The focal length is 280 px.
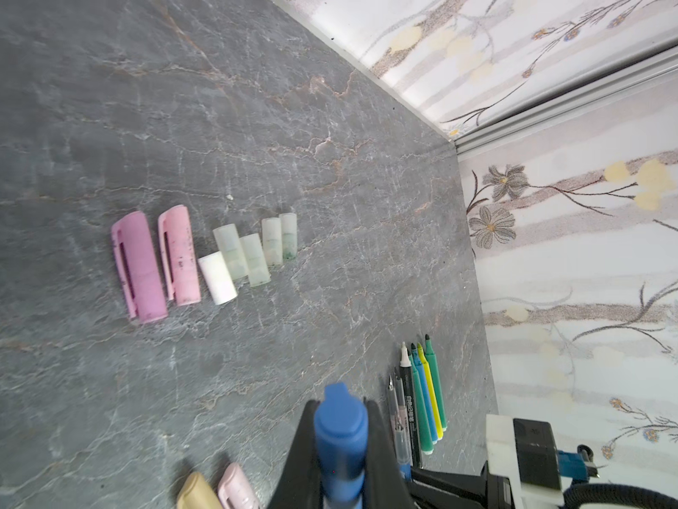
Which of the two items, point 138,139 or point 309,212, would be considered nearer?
point 138,139

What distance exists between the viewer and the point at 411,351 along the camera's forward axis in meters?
0.371

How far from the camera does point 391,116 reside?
43.9cm

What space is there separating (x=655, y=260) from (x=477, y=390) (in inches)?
15.95

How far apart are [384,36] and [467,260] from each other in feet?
1.395

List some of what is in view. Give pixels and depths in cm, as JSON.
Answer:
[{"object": "blue cap", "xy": [341, 433], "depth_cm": 6.0}]

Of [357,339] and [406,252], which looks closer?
[357,339]

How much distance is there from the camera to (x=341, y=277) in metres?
0.298

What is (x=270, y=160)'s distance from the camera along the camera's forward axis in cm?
24.9

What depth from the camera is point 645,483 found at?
0.546m

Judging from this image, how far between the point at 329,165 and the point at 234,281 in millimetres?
167

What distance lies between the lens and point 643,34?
47.2cm

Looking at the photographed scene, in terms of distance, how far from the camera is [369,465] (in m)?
0.066

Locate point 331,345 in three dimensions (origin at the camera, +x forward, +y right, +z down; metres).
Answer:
(0.272, -0.007, 0.081)

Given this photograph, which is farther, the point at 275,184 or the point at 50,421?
the point at 275,184

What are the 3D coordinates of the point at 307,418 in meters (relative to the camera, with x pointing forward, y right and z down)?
(0.083, -0.009, 0.044)

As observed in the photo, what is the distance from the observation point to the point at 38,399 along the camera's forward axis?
5.14 inches

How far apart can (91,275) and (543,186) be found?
2.565 feet
